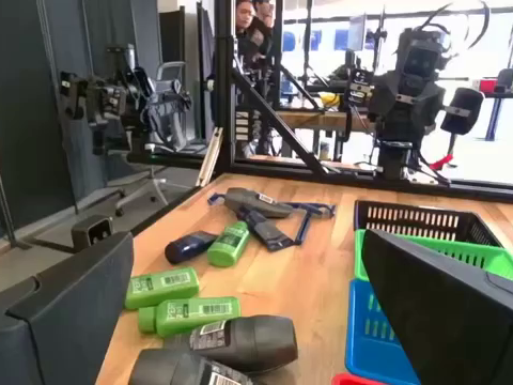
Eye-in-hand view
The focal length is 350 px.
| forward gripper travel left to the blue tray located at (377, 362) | 13 cm |
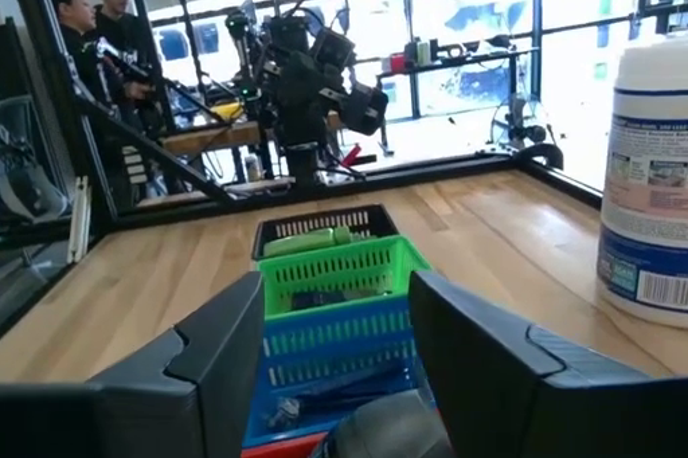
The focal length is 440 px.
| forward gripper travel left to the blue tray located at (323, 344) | 19 cm |
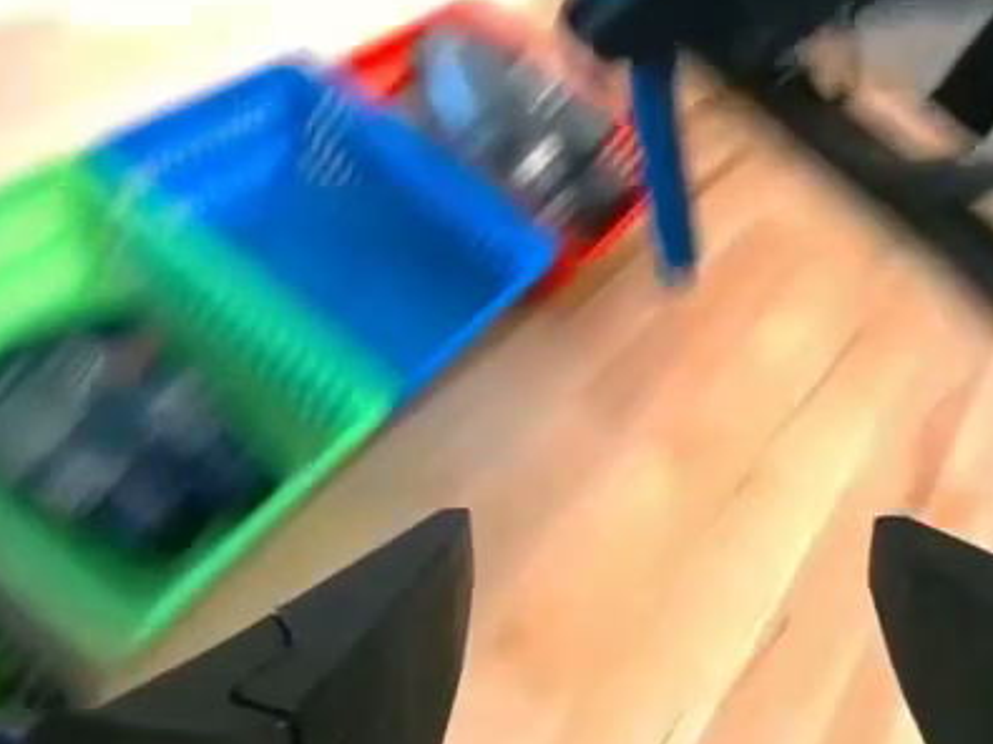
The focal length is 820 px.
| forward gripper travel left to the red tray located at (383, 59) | 34 cm |
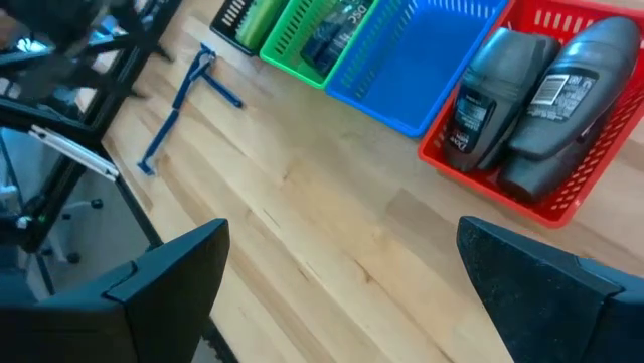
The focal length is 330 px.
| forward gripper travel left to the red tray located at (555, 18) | 18 cm |
